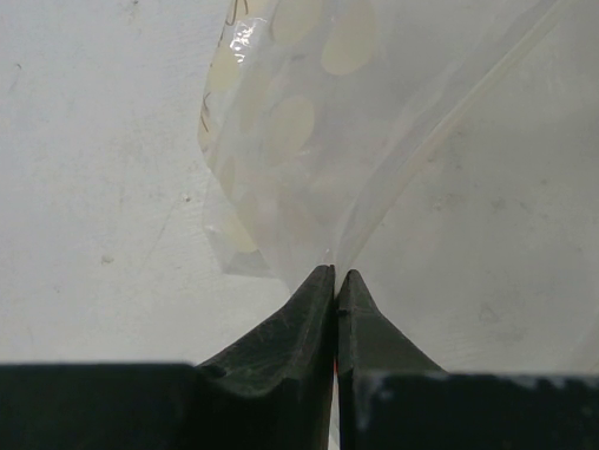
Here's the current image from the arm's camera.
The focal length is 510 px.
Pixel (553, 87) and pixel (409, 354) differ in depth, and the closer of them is pixel (409, 354).
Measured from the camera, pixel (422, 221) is 0.333 m away.
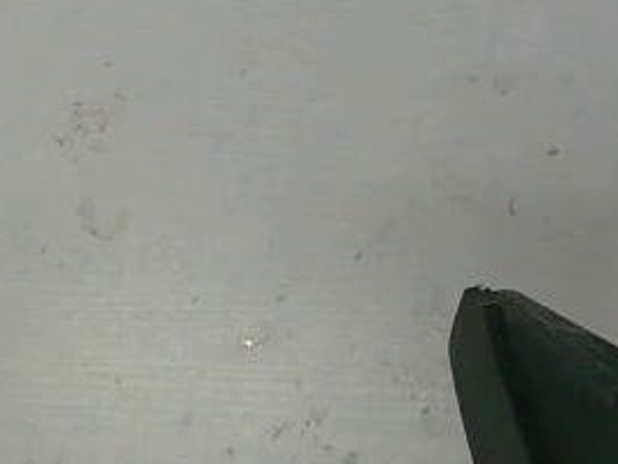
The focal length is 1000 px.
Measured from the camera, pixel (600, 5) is 0.439 m away.
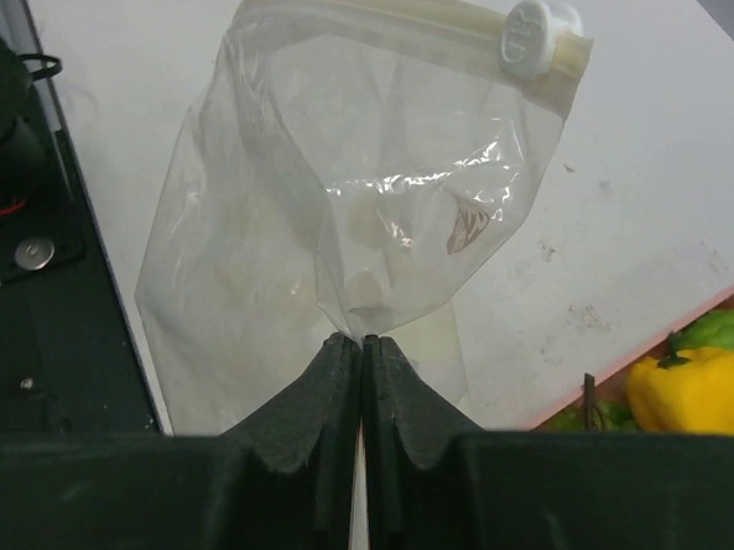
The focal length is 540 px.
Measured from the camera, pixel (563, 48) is 0.131 m away.
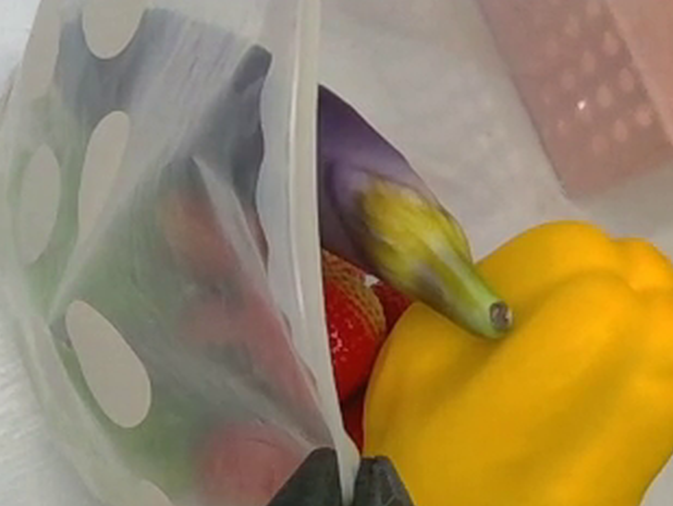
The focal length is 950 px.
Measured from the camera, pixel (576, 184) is 0.406 m away.
